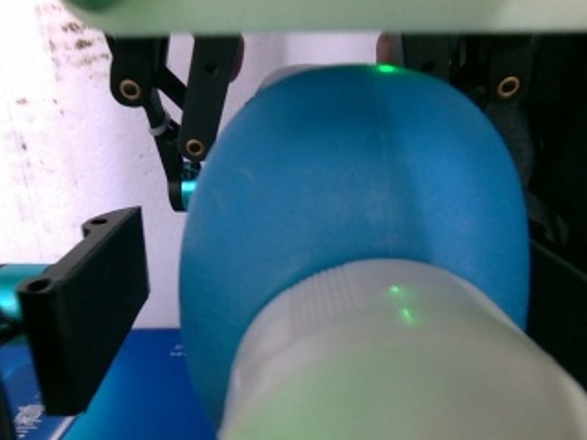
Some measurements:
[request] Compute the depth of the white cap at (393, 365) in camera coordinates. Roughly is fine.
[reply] 4 centimetres
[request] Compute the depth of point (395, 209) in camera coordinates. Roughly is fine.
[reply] 6 centimetres
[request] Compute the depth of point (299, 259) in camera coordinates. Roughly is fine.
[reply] 6 centimetres
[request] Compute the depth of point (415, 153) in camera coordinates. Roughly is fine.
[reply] 7 centimetres
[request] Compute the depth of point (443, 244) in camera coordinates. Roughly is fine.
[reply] 7 centimetres
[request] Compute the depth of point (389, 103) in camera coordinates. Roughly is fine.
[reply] 7 centimetres
